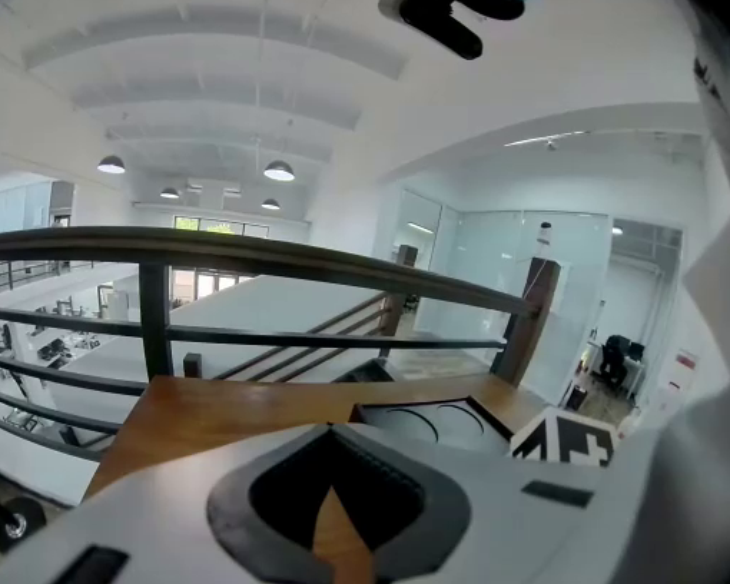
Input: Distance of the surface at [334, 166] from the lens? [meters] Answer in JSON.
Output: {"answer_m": 4.64}
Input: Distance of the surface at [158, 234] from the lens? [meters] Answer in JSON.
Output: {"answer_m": 0.32}
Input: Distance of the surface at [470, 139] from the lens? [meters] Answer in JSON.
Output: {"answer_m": 1.56}
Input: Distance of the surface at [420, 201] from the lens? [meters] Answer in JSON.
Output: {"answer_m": 3.82}
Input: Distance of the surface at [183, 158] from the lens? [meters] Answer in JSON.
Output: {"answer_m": 4.05}
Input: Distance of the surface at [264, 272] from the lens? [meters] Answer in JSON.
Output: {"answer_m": 0.44}
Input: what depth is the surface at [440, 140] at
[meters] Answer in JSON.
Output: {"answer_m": 1.84}
